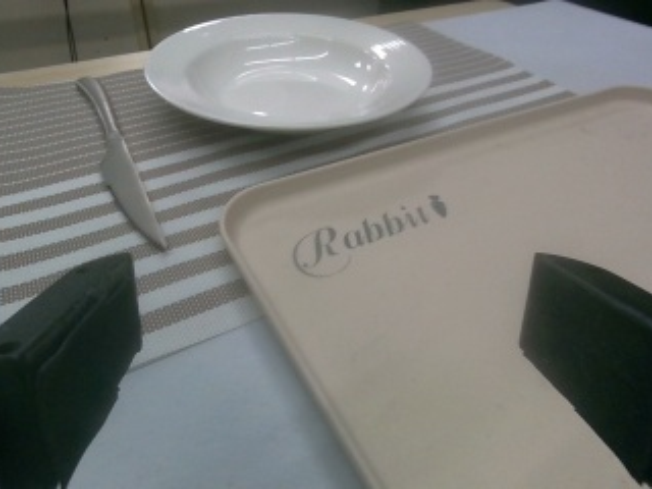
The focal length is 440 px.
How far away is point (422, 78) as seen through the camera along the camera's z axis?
314mm

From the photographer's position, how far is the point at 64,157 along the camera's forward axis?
10.68 inches

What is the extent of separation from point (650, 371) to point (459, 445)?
105 millimetres

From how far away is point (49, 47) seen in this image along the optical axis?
43.76 inches

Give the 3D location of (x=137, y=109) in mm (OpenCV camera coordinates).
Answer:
(-145, -104, 326)

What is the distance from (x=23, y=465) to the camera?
0.187 ft

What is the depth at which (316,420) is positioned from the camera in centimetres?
16.3

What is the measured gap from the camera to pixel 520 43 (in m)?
0.481

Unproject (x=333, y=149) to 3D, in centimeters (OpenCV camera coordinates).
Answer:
(0.4, -6.4, 30.1)

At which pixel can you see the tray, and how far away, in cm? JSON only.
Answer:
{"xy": [487, 265], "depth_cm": 22.8}

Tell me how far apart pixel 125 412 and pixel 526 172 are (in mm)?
268

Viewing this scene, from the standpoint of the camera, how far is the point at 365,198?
0.849 feet

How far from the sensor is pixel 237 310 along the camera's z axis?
19.6 cm

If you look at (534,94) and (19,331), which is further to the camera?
(534,94)

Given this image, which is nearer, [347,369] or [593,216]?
[347,369]

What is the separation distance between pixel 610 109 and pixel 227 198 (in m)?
0.318

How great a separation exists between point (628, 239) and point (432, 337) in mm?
139

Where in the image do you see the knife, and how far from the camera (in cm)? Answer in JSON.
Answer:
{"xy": [123, 174], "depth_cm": 25.7}

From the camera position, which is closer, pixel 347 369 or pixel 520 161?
pixel 347 369
